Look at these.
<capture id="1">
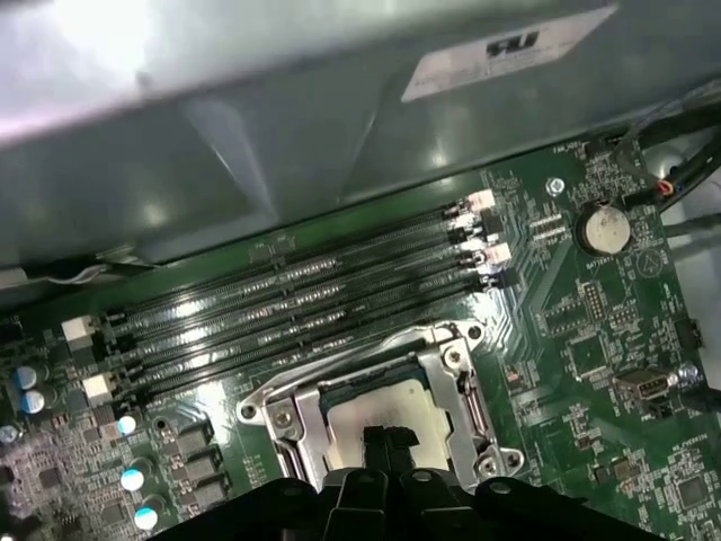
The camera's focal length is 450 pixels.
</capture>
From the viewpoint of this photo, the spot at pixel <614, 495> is 190 mm away.
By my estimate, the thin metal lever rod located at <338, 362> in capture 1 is 173 mm from the camera.
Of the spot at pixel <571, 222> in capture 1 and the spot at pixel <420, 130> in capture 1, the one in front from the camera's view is the spot at pixel <420, 130> in capture 1.
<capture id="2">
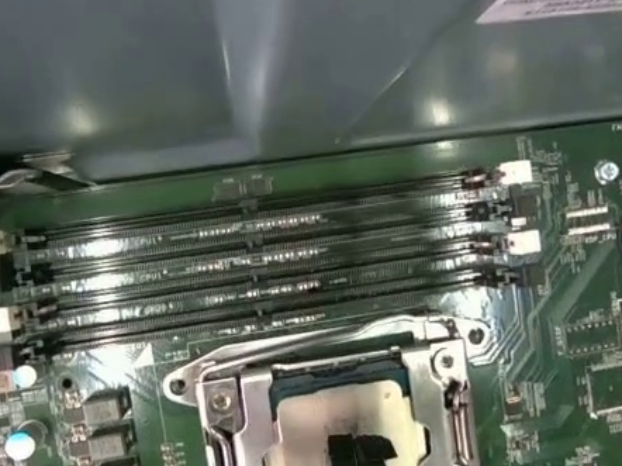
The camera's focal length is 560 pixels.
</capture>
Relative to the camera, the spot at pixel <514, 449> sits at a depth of 180 mm.
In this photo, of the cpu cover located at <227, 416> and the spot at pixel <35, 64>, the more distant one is the cpu cover located at <227, 416>.
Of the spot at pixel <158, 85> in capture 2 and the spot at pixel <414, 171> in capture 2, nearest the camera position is the spot at pixel <158, 85> in capture 2.
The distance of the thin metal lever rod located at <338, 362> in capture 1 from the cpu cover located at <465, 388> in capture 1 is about 51 mm.
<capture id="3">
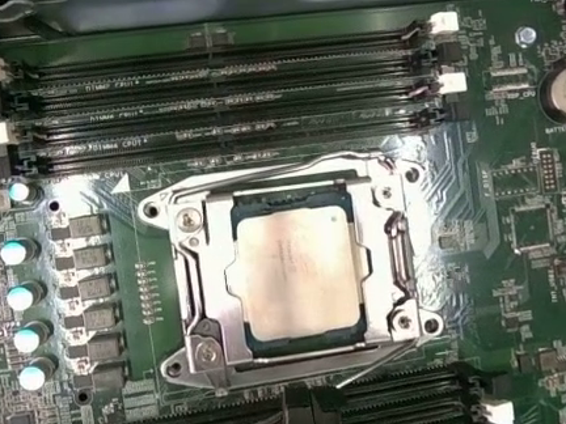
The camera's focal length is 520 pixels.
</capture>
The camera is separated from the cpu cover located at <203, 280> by 177 mm.
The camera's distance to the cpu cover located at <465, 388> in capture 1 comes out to 175 mm.
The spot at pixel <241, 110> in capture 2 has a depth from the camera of 110 mm.
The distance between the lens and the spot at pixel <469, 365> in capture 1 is 177 mm.
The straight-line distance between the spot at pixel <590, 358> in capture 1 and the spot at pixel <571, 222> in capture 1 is 58 mm.
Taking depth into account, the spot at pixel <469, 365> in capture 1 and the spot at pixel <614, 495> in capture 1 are 90 mm apart.
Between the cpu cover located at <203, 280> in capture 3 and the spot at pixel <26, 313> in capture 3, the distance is 61 mm.
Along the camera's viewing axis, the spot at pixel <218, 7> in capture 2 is 63 mm out.
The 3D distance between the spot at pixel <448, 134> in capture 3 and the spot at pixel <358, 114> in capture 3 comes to 36 mm.
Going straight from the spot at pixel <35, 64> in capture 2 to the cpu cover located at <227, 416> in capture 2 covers 119 mm.
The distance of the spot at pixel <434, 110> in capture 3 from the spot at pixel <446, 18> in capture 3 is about 30 mm.
